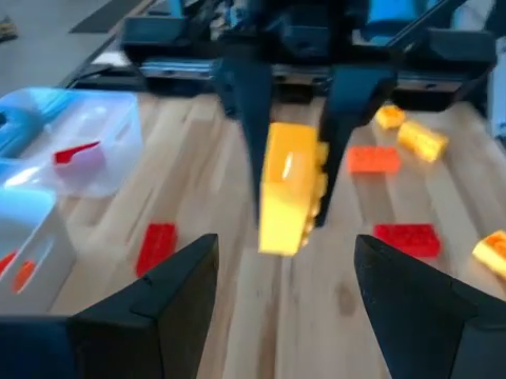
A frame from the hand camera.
Would a gripper nudging the small yellow-orange studded plastic brick at column 499, row 252 straight to the image's closest side edge push it right or left?

Right

If the small yellow-orange studded plastic brick at column 499, row 252 is going to bump into the red block at column 412, row 238 by moving sideways, it has to move which way in the picture, right or left?

Left

